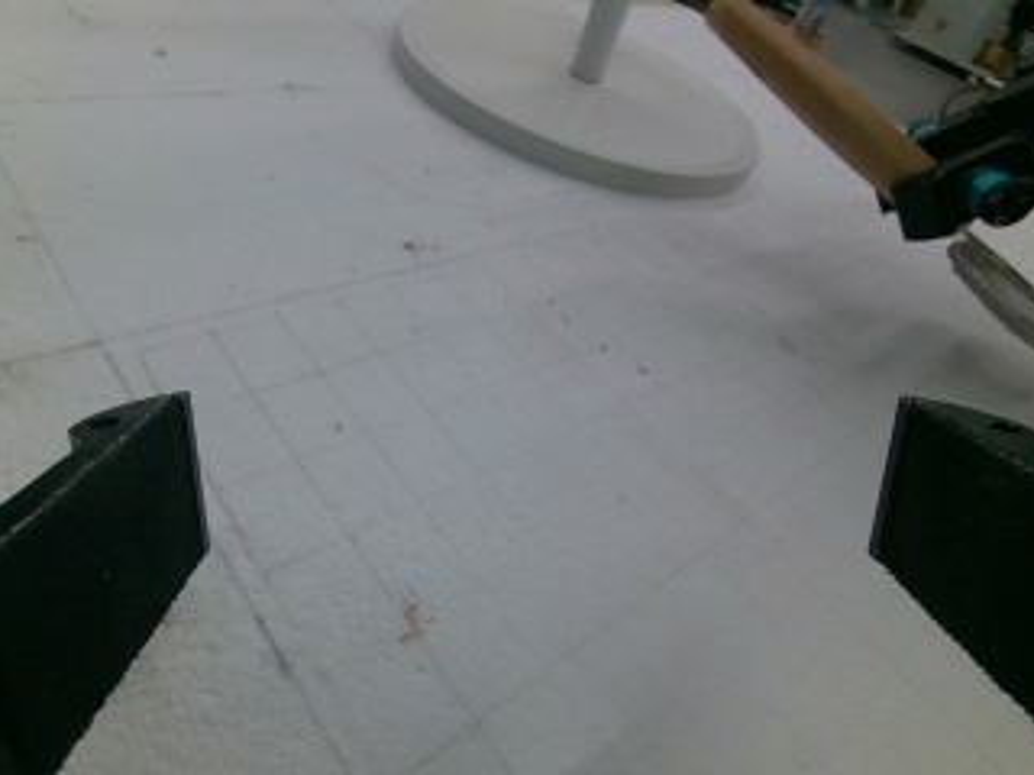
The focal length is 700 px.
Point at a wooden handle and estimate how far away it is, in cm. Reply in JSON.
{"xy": [809, 85], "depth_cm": 25.2}
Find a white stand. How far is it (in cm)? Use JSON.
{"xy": [638, 130], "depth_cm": 34.9}
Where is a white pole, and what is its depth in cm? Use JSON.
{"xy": [589, 59], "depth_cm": 37.3}
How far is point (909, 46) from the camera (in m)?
3.435
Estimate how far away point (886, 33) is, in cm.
346.5
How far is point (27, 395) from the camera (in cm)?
15.7
